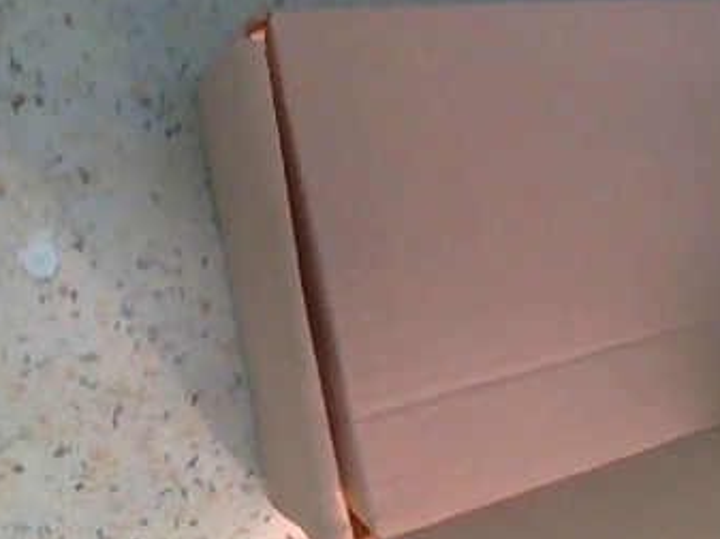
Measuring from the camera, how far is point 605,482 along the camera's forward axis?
17.1 centimetres

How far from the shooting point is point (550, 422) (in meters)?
0.171

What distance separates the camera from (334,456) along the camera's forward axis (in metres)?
0.158

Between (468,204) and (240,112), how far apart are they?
4.9cm

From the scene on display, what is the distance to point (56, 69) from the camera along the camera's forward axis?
0.588ft

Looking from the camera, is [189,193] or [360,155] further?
[189,193]

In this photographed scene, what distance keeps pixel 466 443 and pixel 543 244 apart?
45 millimetres

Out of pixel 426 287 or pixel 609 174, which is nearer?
pixel 426 287

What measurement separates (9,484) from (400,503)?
0.271ft

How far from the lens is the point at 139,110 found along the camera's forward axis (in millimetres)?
186

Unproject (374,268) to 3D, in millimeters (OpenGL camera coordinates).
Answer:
(3, 0, -159)

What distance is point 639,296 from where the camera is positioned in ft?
0.606

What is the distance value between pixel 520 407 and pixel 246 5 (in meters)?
0.111

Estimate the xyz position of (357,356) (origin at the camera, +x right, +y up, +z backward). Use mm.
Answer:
(0, -16, -156)

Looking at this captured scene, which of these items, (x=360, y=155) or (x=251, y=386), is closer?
(x=360, y=155)

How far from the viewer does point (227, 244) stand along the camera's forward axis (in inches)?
7.47

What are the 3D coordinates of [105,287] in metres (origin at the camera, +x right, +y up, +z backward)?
(-0.055, -0.004, -0.183)

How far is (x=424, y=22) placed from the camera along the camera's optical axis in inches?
6.69

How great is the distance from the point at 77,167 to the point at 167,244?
25 millimetres

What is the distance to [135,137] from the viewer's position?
18.6cm
